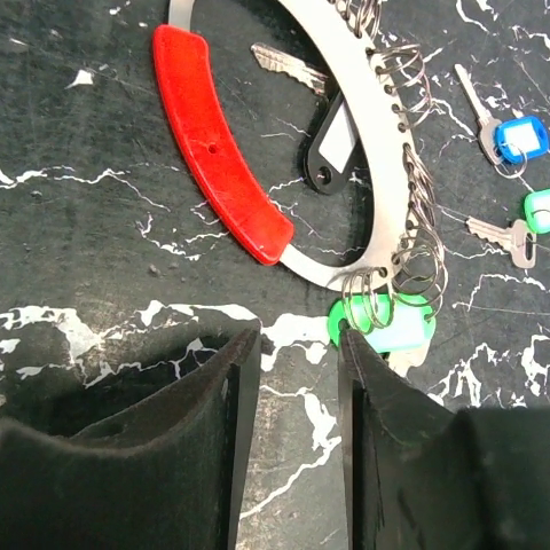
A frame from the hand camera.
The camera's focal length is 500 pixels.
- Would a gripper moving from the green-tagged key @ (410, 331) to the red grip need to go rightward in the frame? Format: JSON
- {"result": "no"}
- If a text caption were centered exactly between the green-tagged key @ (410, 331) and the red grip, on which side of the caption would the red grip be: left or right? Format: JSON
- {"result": "left"}
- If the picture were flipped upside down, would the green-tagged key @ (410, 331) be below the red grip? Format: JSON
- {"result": "no"}
